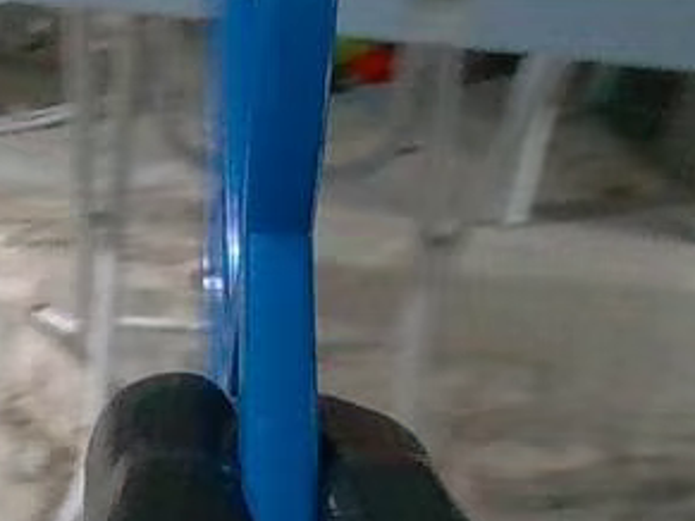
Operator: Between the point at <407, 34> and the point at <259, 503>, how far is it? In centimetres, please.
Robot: 47.9 cm
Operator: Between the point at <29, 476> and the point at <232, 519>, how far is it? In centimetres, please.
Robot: 111.7 cm
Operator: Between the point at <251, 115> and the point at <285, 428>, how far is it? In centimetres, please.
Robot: 2.6 cm
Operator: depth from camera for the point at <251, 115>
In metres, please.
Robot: 0.082 m
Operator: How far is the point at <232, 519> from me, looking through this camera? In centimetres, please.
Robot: 6.8 cm
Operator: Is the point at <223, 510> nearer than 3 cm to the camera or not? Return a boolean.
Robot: False
